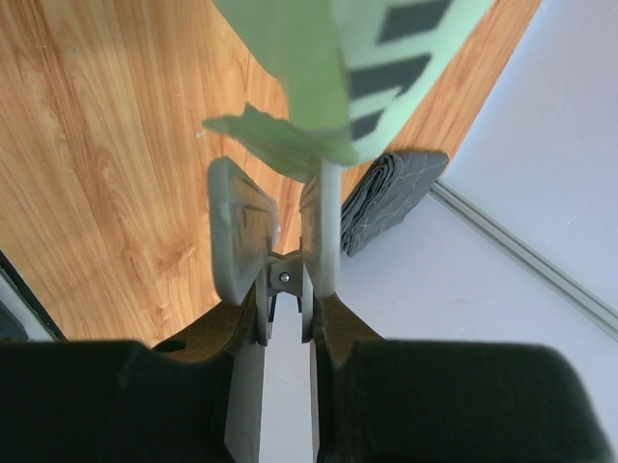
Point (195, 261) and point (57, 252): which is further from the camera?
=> Point (195, 261)
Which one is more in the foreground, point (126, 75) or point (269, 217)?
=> Point (269, 217)
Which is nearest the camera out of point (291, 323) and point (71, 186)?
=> Point (71, 186)
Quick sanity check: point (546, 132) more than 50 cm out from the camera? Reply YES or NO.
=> YES
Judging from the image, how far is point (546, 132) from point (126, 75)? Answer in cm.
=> 66.1 cm
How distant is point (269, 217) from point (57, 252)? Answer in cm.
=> 21.3 cm
